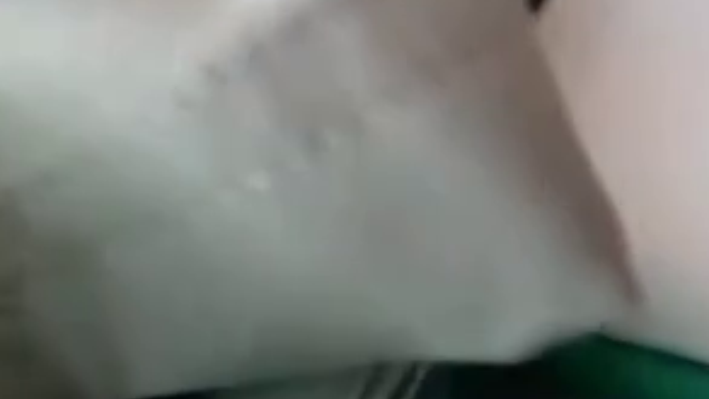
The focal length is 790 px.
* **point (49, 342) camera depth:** 82 millimetres
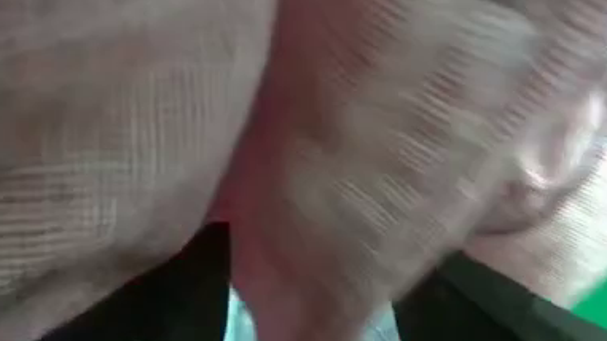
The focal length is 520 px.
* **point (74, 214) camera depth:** 64 millimetres
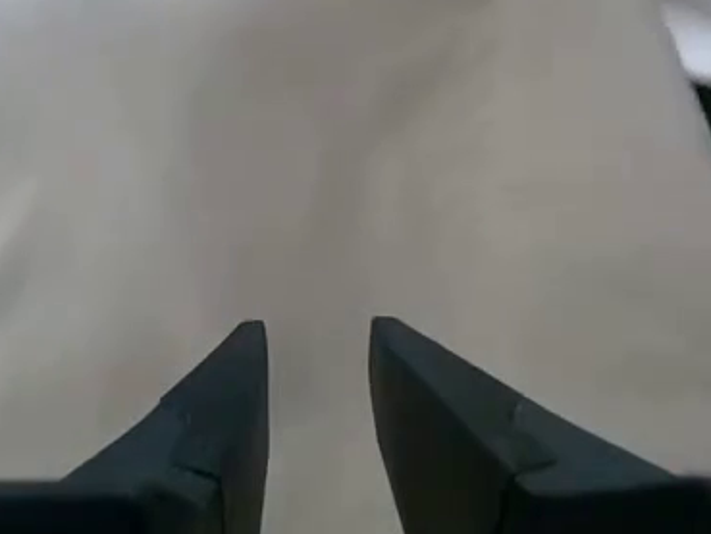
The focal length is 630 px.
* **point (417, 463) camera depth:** 85 millimetres
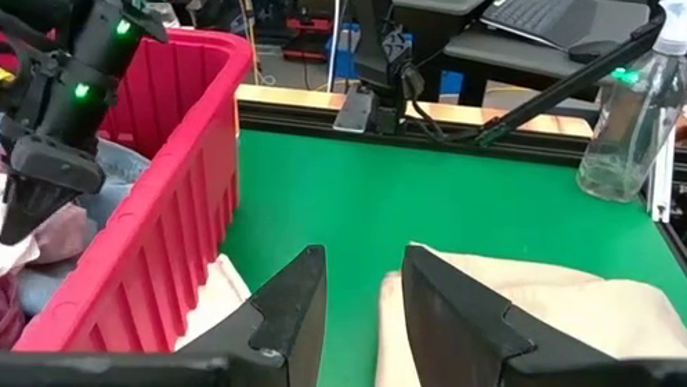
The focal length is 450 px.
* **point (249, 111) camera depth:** 775 millimetres
